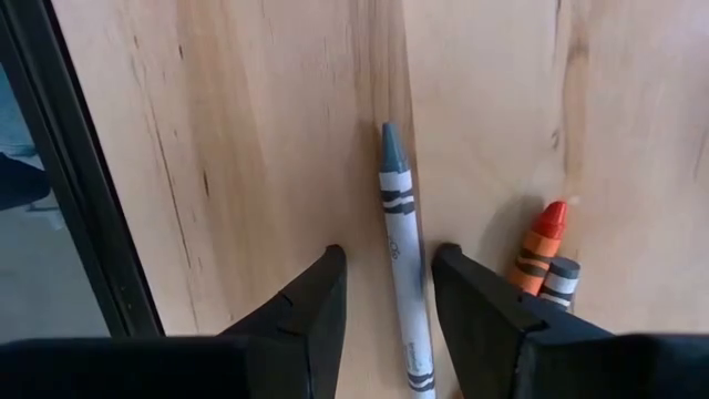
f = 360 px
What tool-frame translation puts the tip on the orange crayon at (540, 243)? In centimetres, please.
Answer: Right 3.0 centimeters / up 1.8 centimeters / back 2.3 centimeters.
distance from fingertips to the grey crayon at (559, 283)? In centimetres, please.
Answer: 4.4 centimeters.
